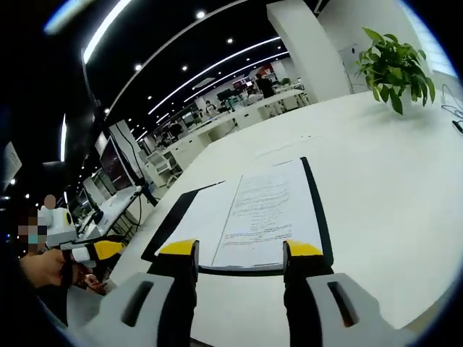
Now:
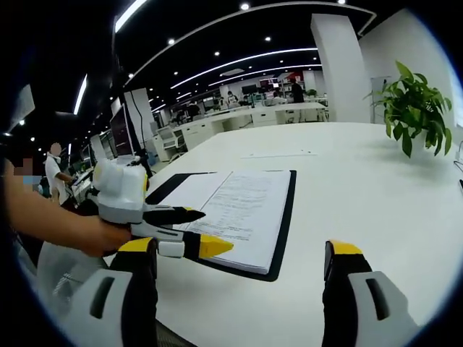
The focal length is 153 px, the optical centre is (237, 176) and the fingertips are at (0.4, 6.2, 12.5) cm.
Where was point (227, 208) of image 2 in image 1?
[255, 212]
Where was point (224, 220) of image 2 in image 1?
[257, 225]
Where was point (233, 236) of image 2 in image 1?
[273, 237]
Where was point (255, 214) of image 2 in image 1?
[286, 208]
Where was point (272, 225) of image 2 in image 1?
[308, 213]
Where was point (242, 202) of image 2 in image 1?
[267, 201]
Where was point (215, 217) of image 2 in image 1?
[246, 225]
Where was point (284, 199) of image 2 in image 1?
[307, 185]
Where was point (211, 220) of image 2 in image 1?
[243, 228]
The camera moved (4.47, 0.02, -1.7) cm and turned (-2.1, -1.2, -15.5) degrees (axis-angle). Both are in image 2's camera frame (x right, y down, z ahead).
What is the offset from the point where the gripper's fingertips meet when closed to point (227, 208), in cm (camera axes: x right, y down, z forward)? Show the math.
Match in image 1: (255, 212)
Lens distortion: small
Corrected for the turn = (255, 212) rotated by (2.1, 1.2, 15.5) degrees = (249, 210)
Shift in x = 249 − 227 = 22 px
Pixels from centre = 249 − 237 = 12 px
Depth = (focal length × move right − pixels from centre × move ahead) ÷ shift = (153 × 4.47 − 12 × (-1.7)) ÷ 22 = (683.91 − (-20.4)) ÷ 22 = 704.31 ÷ 22 = 32.0 cm
Right of the camera = (x − centre x) × depth ÷ focal length = (227 − 237) × 32.0 ÷ 153 = -2.1 cm
Down from the camera = (y − centre y) × depth ÷ focal length = (208 − 176) × 32.0 ÷ 153 = 6.7 cm
From the fingertips = (right, down, depth) − fingertips = (-2.1, 6.7, 32.0) − (0.4, 6.2, 12.5) = (-2.5, 0.5, 19.5) cm
If I closed now, would that point be between the fingertips? no
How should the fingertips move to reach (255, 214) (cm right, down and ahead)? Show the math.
Match in image 1: (286, 208)
Lens distortion: too large to triangulate
Depth by eye ≈ 28.9 cm
Right of the camera ≈ 3.5 cm
Down from the camera ≈ 7.3 cm
From the fingertips = (right, down, depth) − fingertips = (3.5, 7.3, 28.9) − (0.4, 6.2, 12.5) = (3.1, 1.1, 16.4) cm
If I closed now, would that point be between the fingertips? no
